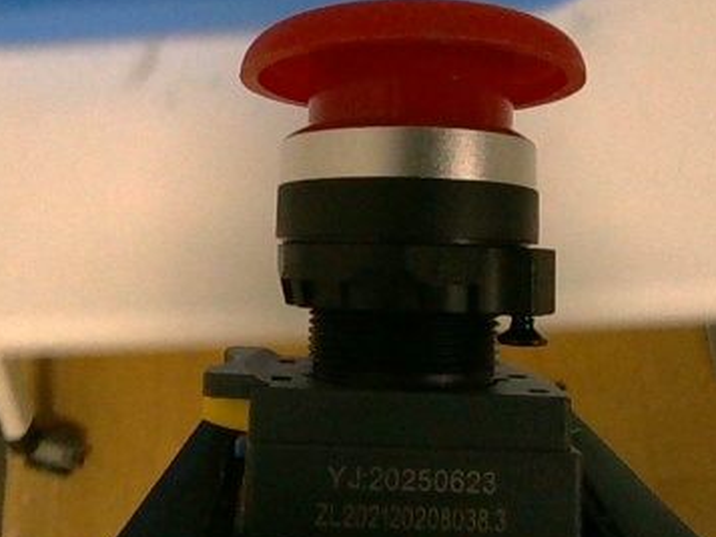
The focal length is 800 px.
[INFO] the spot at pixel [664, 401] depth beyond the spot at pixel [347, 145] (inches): 38.5
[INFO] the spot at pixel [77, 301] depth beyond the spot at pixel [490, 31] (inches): 8.1
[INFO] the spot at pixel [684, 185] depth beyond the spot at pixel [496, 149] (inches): 8.4
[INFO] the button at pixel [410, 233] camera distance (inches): 3.0
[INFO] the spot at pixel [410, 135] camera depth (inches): 3.1
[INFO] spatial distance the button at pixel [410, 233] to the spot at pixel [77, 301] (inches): 9.0
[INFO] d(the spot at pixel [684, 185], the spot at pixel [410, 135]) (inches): 9.6
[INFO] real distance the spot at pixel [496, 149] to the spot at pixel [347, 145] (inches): 0.6
